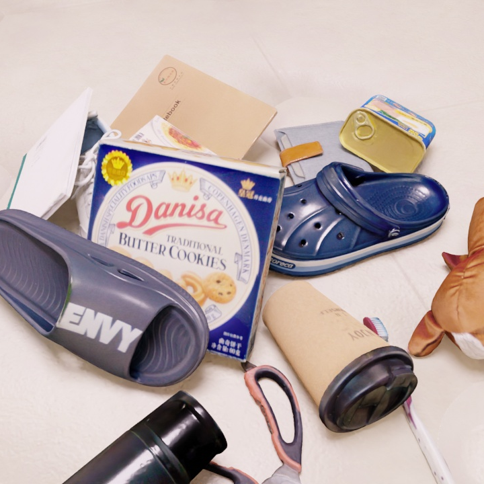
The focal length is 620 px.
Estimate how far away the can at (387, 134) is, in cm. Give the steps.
Opposite edges: (349, 114), (424, 156)
True span across the view ≈ 10.8 cm
Span in pixels = √((424 - 349)² + (156 - 114)²) = 86 px
Depth = focal length · true span / span in pixels = 620 · 10.8 / 86 = 77.9 cm
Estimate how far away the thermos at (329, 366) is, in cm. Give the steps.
Opposite edges: (294, 281), (377, 421)
True span across the view ≈ 14.6 cm
Span in pixels = √((377 - 294)² + (421 - 281)²) = 163 px
Depth = focal length · true span / span in pixels = 620 · 14.6 / 163 = 55.5 cm
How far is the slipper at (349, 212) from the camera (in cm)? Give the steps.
Opposite edges: (270, 261), (449, 200)
True span across the view ≈ 20.7 cm
Span in pixels = √((449 - 270)² + (261 - 200)²) = 189 px
Depth = focal length · true span / span in pixels = 620 · 20.7 / 189 = 67.9 cm
